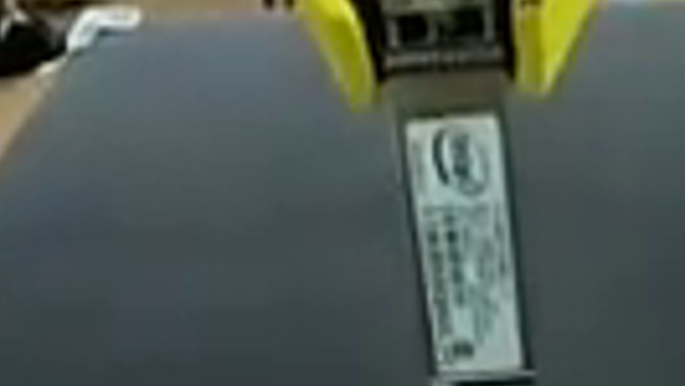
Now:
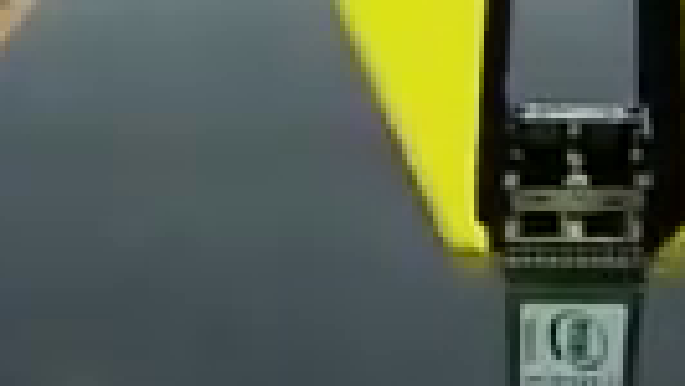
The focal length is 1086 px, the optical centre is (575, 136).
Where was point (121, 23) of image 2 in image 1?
[128, 95]
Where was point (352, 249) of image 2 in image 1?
[367, 309]
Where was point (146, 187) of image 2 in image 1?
[165, 257]
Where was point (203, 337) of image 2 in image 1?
out of view
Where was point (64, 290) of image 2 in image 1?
[90, 359]
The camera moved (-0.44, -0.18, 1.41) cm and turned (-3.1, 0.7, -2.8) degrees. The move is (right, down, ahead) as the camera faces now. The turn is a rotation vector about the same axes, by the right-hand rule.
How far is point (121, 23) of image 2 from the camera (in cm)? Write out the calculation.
In image 1: (128, 95)
Lens distortion: too large to triangulate
Depth ~ 51.6 cm
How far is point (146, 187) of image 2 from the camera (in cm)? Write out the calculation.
In image 1: (165, 257)
Lens distortion: too large to triangulate
Depth ~ 41.9 cm
